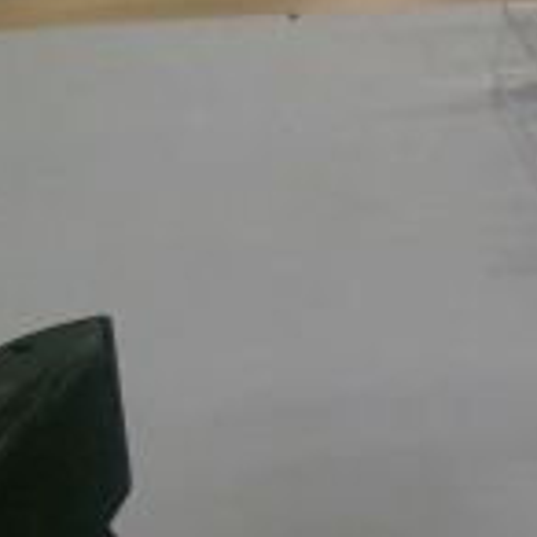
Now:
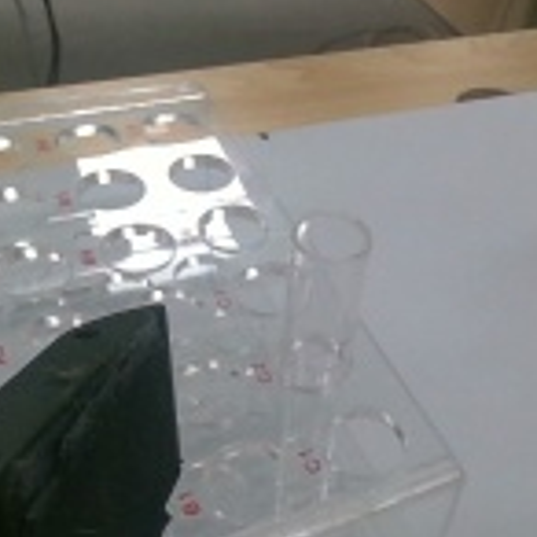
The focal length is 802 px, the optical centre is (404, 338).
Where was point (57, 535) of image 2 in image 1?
on the gripper
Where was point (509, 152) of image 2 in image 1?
out of view
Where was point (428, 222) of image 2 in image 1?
out of view
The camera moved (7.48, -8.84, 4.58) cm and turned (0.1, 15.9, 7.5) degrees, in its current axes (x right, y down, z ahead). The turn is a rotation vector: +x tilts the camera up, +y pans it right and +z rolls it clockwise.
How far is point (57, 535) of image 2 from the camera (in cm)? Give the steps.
Match in image 1: it moves with the camera, so can't triangulate
Depth by eye ≈ 6.7 cm
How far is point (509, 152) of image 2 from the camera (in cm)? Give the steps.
Match in image 1: out of view, so can't triangulate
Depth by eye ≈ 38.1 cm
